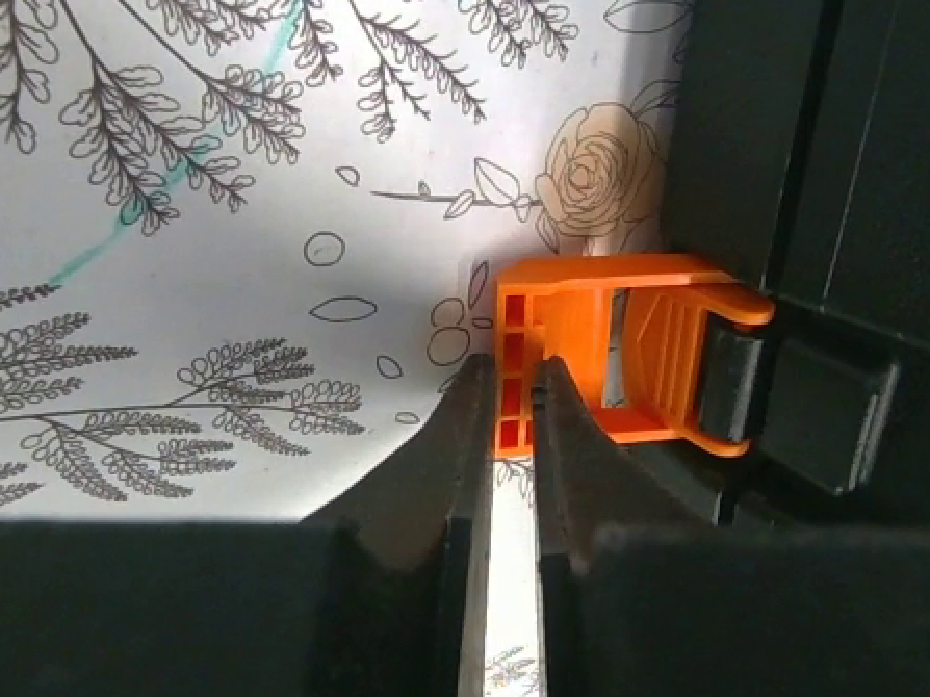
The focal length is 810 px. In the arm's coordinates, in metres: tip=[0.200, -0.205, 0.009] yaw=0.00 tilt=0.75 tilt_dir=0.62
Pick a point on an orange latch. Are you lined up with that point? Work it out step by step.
Orange latch: pixel (556, 302)
Where the gripper would land if lowered straight down: (498, 364)
Error right in the picture ≈ 0.009 m
Error up in the picture ≈ 0.013 m
Picture right, in the arm's axes = (cos(yaw), sin(yaw)) = (cos(0.00), sin(0.00)) = (1.000, 0.000)
Picture up, in the arm's axes = (-sin(yaw), cos(yaw)) = (0.000, 1.000)
Move = error right × picture right + error up × picture up = 0.009 × (1.000, 0.000) + 0.013 × (0.000, 1.000) = (0.009, 0.013) m
Goal = tip + move = (0.200, -0.205) + (0.009, 0.013) = (0.209, -0.192) m
Distance to move = √(0.009² + 0.013²) = 0.016 m
Lined up (within 0.02 m)? 0.016 < 0.02, so yes
